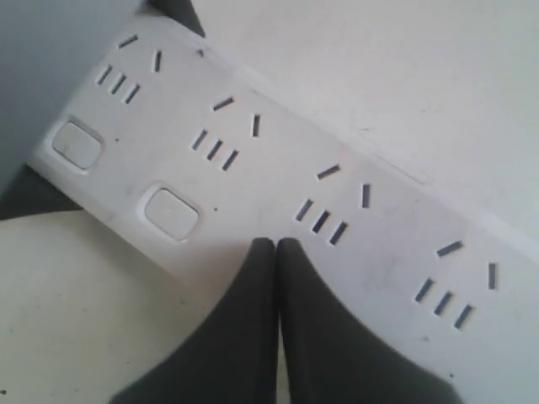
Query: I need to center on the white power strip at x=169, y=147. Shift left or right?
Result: left
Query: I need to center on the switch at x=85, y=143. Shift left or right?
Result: left
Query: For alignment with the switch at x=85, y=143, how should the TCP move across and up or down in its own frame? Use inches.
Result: left 2.4 in, up 1.4 in
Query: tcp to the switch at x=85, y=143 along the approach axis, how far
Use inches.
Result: 1.6 in
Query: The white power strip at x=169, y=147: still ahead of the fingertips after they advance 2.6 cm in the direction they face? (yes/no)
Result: yes
